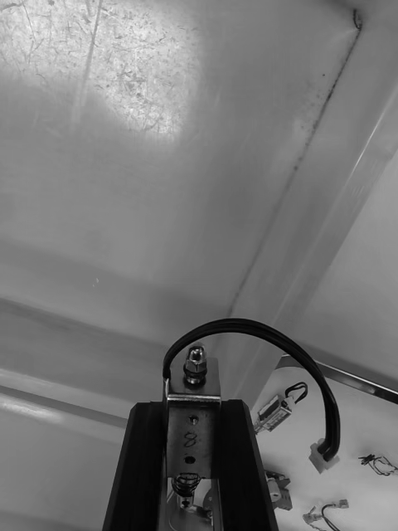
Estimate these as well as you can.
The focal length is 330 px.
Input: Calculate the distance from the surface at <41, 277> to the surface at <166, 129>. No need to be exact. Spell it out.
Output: fifteen centimetres
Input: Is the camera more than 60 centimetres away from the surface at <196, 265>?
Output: nope
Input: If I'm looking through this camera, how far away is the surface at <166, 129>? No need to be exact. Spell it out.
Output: twenty-two centimetres
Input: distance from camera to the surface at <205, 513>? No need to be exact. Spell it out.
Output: thirty-four centimetres
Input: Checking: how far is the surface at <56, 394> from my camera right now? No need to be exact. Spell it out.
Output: twenty-two centimetres
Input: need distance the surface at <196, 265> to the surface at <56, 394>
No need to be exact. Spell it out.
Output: thirteen centimetres
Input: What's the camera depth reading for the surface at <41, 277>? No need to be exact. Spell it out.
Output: twenty-six centimetres
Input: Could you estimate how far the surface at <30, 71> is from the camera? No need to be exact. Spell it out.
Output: twenty centimetres
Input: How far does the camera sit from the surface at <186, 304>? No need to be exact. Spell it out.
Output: twenty-seven centimetres
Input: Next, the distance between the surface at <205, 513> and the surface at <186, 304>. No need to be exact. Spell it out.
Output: twenty-five centimetres
